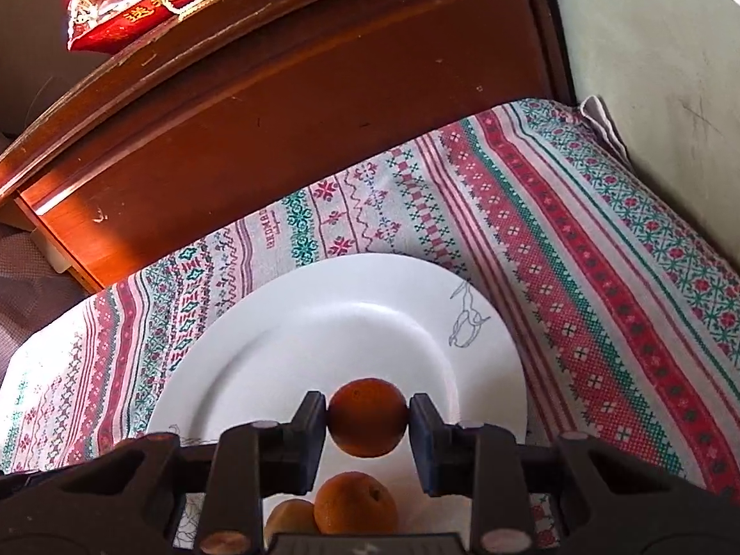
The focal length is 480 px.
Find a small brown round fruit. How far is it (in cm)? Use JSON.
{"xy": [365, 420], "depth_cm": 13.4}
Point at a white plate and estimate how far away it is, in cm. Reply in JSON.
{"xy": [404, 321], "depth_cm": 24.0}
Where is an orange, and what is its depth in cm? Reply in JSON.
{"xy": [351, 504], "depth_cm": 15.9}
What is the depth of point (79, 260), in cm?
39.1
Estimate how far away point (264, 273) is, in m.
0.320
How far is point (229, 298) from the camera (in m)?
0.319
